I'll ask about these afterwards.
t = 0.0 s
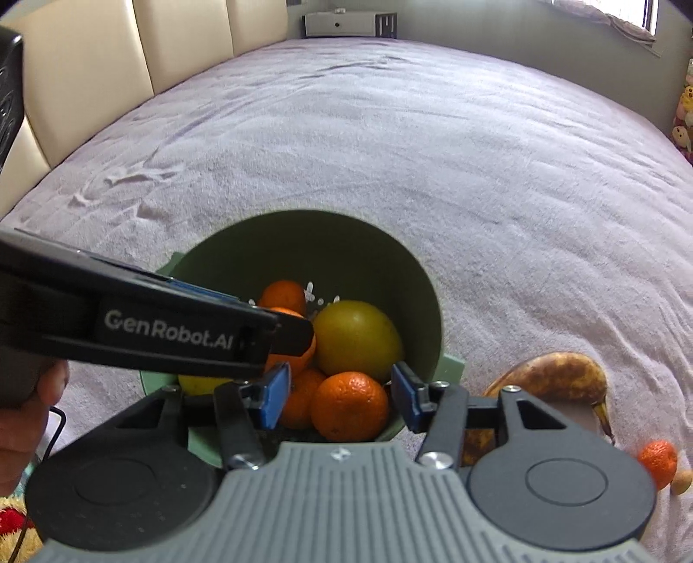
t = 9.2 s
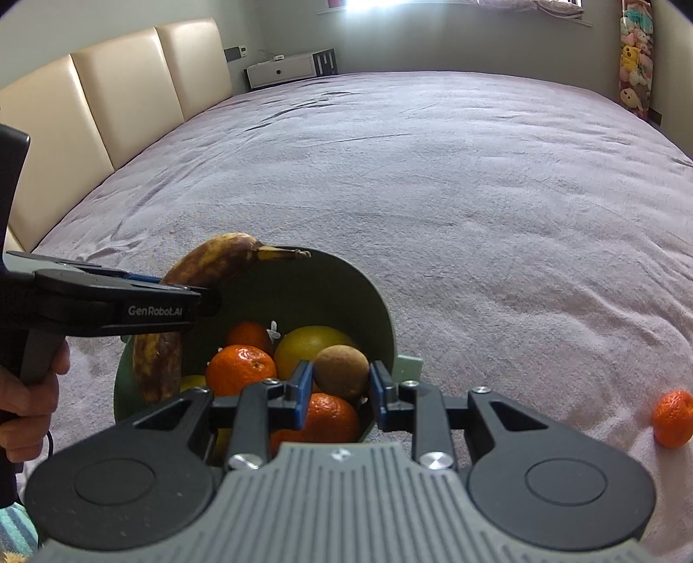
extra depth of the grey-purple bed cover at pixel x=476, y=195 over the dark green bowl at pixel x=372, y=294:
7 inches
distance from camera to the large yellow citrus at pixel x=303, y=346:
8 inches
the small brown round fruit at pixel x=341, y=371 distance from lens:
5 inches
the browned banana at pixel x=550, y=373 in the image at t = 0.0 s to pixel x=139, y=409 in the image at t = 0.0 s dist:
10 inches
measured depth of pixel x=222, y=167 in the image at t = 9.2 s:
25 inches
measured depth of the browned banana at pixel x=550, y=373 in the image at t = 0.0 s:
8 inches
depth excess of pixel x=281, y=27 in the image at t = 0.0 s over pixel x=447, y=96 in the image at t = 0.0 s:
25 inches
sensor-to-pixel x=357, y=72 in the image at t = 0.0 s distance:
31 inches
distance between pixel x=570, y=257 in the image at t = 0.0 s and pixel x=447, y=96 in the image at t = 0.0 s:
21 inches
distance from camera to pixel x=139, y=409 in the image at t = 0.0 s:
3 inches
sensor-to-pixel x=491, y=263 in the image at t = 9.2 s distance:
12 inches
